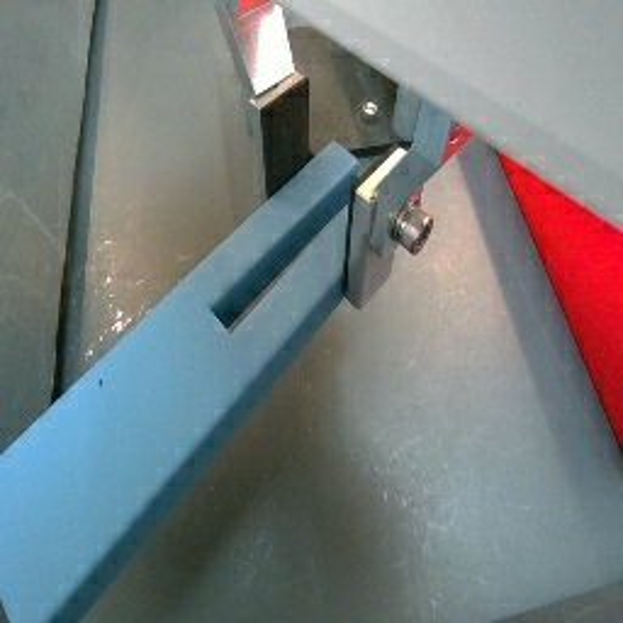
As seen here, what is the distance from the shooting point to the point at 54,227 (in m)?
0.21

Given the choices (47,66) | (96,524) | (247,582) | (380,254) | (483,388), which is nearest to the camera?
(96,524)

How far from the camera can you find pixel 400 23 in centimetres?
7.0

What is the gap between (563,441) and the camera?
0.18 meters

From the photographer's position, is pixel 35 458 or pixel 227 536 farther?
pixel 227 536

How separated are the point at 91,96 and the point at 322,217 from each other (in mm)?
226

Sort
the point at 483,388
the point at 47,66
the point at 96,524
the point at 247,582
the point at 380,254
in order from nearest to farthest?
the point at 96,524
the point at 380,254
the point at 247,582
the point at 483,388
the point at 47,66

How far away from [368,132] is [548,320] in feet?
0.46

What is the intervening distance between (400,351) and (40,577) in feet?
0.52

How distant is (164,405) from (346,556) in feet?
0.30

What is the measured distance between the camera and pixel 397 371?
0.632 ft

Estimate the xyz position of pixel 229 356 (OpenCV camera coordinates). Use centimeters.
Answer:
(-2.4, 1.1, 12.4)

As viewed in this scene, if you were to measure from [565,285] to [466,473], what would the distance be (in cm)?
10.2

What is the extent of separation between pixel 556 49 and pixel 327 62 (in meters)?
0.26

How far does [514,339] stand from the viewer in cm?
20.2

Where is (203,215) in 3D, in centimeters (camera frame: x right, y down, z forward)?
(-6.2, -4.4, 23.4)

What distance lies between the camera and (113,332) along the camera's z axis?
198 mm

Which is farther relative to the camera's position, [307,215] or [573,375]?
[573,375]

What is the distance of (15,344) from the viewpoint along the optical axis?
6.67 inches

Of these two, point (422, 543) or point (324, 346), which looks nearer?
point (422, 543)

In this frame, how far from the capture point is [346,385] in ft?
0.62

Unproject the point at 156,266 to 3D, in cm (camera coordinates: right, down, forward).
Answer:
(-8.4, -1.9, 21.6)

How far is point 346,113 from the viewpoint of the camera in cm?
26.7
